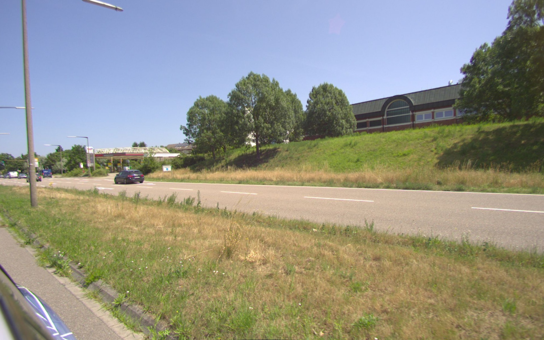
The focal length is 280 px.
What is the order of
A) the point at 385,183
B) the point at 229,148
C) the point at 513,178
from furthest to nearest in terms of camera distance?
the point at 229,148 → the point at 385,183 → the point at 513,178

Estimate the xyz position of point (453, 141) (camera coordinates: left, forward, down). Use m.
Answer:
(-14.43, 21.92, -2.07)

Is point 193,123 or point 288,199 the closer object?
point 288,199

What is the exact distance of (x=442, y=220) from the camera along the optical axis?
6754 millimetres

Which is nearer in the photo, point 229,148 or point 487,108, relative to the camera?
point 487,108

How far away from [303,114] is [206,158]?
65.7 ft

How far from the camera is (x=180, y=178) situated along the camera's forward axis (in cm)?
3045

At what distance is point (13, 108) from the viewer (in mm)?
31805

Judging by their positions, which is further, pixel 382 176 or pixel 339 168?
pixel 339 168

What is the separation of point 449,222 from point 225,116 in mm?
30374

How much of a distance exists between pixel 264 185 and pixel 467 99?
21.9 m

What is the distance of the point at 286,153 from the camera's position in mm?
34531

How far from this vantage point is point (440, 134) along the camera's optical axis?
76.8 ft

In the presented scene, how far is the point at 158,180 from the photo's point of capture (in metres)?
33.2

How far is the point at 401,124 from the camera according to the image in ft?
134

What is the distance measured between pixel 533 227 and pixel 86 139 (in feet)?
237

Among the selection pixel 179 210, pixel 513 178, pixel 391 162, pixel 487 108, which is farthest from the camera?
pixel 487 108

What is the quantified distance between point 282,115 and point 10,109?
102 ft

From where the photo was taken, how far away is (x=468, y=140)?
21021mm

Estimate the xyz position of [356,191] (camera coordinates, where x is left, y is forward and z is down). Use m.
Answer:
(-4.14, 13.21, 1.03)

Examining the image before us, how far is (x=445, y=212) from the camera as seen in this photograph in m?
7.79

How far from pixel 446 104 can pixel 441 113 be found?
6.42m

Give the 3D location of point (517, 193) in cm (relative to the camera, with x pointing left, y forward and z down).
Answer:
(-909, 1029, 86)
